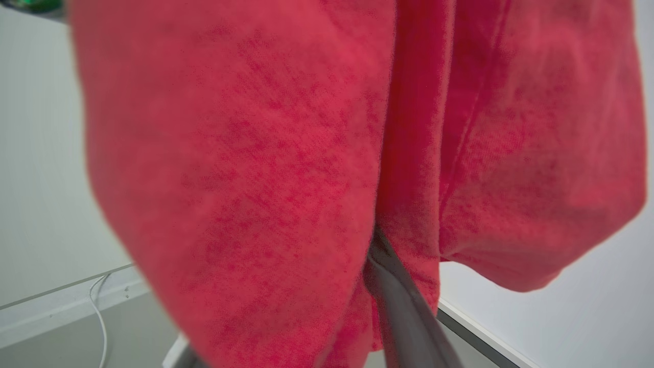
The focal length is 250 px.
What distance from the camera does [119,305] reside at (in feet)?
1.855

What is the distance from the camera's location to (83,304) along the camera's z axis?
0.534m

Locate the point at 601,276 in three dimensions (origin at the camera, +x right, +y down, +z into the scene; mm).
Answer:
(494, 130, 421)

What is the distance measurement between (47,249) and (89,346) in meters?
0.214

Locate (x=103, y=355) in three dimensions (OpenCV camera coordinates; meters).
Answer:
(-0.440, 0.302, 0.471)

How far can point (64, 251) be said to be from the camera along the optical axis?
0.499 m

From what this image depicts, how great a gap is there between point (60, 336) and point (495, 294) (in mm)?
971

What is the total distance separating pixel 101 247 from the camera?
54.3 cm

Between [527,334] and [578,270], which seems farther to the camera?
[527,334]

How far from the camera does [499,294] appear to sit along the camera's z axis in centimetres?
57.8

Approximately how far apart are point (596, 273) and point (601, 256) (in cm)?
3.4

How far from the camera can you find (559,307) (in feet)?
1.594

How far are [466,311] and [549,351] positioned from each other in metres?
0.181

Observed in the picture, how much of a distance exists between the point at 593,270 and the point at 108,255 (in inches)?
39.15

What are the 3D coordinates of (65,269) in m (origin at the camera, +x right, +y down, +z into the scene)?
(-0.559, 0.140, 0.510)

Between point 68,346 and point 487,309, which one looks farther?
point 487,309

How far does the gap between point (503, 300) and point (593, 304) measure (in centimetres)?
16.5

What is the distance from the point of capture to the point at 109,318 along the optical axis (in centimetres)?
53.7

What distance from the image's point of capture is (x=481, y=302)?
62.0cm

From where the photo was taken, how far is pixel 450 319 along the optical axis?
67.9 centimetres

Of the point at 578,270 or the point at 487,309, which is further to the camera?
the point at 487,309
